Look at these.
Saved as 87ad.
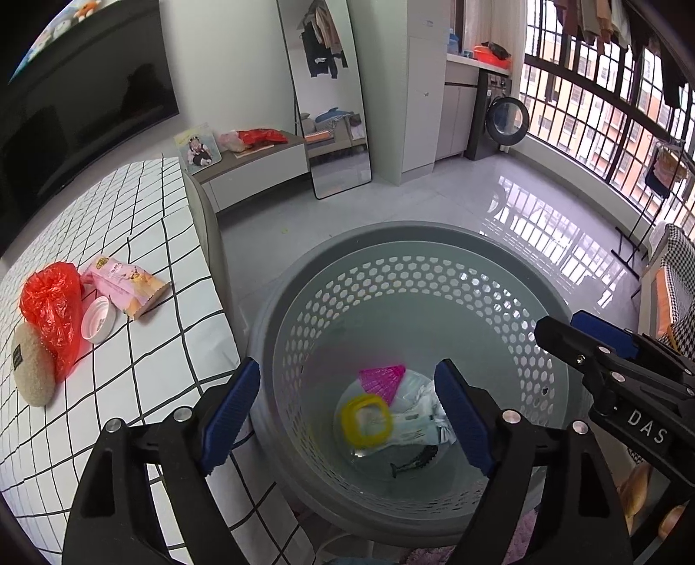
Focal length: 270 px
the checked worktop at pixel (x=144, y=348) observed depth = 0.135 m
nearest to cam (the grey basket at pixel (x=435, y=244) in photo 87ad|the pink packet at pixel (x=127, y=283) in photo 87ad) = The pink packet
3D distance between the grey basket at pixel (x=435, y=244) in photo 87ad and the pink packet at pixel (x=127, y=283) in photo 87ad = 0.276 m
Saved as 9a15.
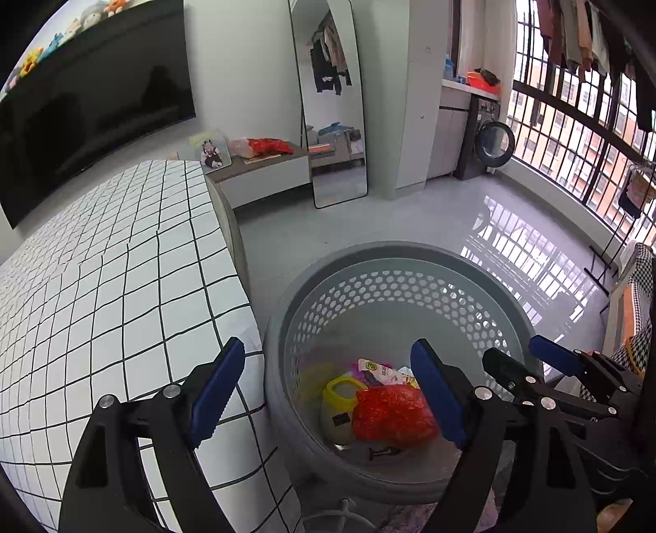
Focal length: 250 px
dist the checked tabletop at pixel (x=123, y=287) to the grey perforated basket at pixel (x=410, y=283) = 0.338 m
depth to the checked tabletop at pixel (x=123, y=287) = 0.200 m
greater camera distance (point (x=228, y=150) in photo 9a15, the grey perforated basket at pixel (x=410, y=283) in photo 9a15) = Point (x=228, y=150) in photo 9a15
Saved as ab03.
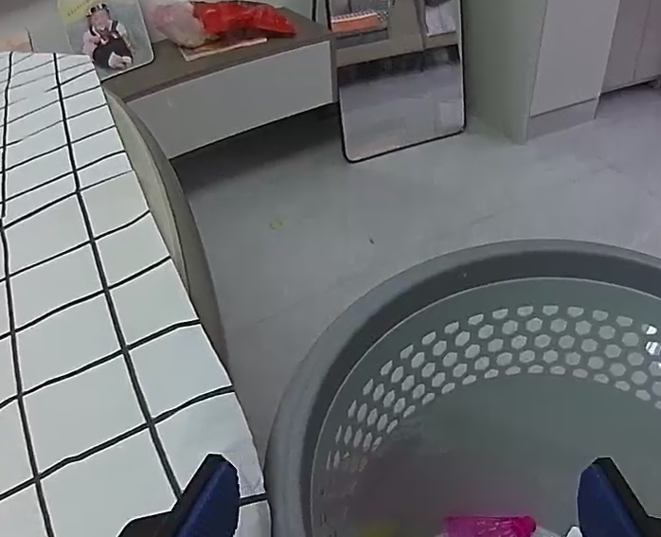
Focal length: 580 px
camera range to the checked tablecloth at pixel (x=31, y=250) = 0.262 m
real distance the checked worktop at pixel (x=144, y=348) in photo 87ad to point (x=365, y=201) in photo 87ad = 1.475 m
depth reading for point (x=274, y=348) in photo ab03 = 1.139 m
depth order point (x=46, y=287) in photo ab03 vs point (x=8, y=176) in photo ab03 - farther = Point (x=8, y=176) in photo ab03
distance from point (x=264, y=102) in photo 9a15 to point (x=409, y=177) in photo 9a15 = 1.085 m
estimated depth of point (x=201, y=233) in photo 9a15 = 0.253 m
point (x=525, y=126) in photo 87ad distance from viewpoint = 1.612 m
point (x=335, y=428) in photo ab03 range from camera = 0.244 m
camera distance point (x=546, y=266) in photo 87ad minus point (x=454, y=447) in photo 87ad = 0.854 m
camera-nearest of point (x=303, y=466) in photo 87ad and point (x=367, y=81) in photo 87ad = Point (x=303, y=466) in photo 87ad
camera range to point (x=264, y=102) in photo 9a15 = 1.172 m
